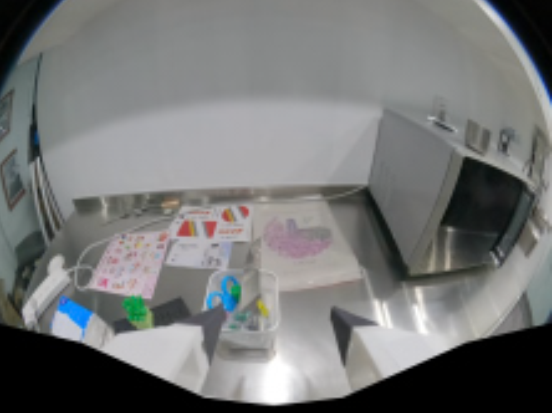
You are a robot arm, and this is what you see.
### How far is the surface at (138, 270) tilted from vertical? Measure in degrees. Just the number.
90

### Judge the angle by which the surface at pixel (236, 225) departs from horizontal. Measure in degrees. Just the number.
1

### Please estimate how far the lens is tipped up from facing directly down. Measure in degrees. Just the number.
56

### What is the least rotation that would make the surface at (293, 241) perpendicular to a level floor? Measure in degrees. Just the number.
89

